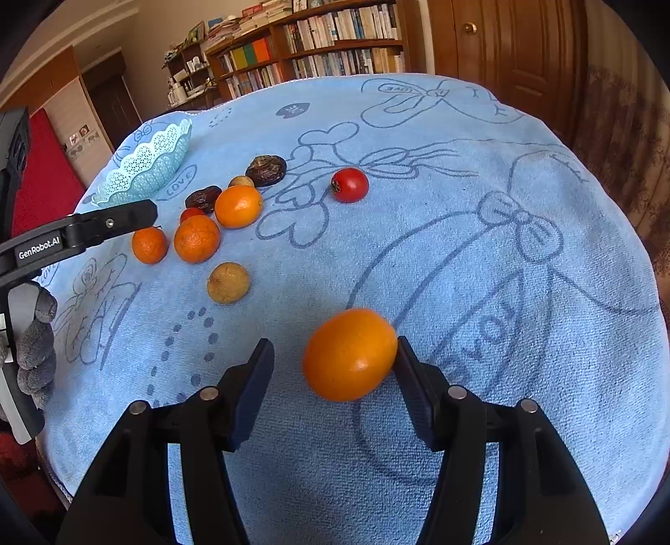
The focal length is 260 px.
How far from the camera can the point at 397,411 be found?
0.103 m

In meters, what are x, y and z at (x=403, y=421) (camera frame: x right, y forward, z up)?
(0.032, 0.099, -0.065)

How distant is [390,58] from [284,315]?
1352 millimetres

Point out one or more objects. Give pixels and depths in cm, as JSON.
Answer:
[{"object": "oval orange fruit", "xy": [349, 354], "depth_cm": 9.5}]

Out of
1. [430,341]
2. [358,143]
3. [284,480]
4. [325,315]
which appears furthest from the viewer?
[358,143]

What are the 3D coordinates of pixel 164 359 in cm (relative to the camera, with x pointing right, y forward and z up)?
(-11.1, 13.9, -5.5)

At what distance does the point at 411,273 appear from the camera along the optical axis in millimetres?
149

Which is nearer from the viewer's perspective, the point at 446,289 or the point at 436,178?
the point at 446,289

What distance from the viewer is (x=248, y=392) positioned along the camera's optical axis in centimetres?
7.9

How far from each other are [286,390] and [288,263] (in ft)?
0.279

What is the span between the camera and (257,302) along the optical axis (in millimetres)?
158

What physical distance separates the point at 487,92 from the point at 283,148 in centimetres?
39.0

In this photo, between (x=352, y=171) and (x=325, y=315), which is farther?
(x=352, y=171)

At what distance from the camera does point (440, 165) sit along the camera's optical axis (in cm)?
21.1

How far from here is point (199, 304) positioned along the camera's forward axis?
0.540 feet

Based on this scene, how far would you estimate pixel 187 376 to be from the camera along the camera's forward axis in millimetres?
129

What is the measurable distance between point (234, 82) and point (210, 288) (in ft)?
7.270

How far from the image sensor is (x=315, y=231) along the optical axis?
18.6 cm
